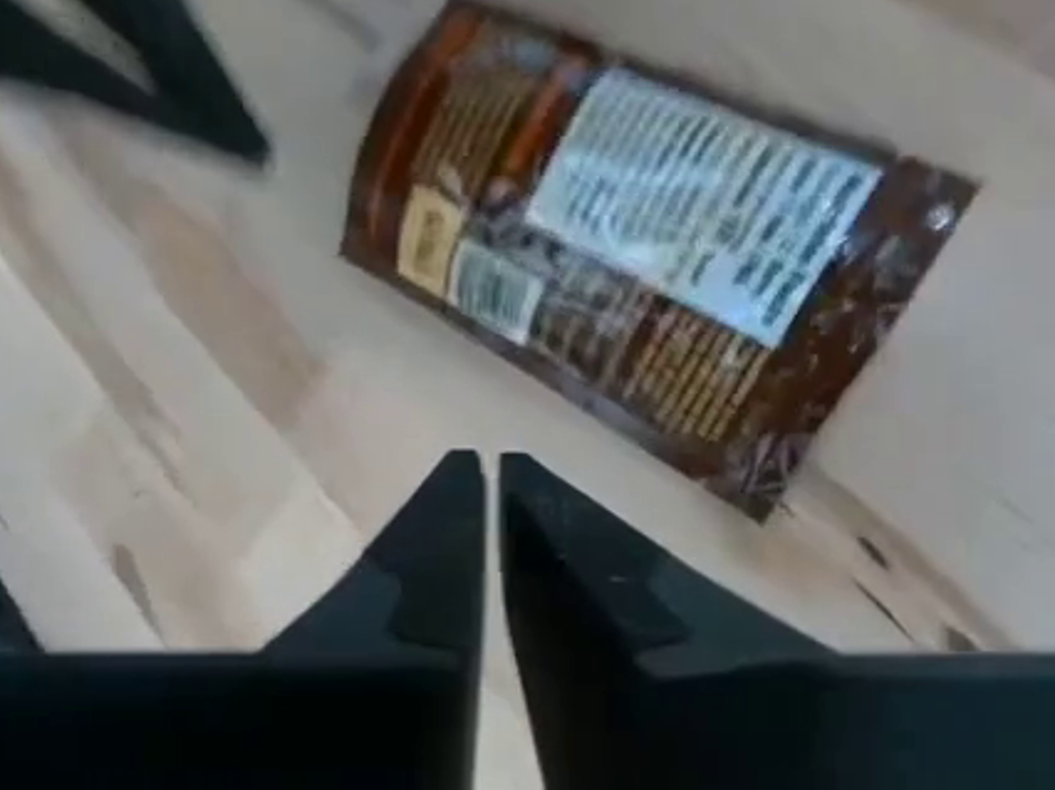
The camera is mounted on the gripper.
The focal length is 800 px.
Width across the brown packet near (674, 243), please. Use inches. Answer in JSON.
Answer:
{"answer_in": 3.0}
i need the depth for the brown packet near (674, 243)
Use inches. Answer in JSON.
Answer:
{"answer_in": 7.2}
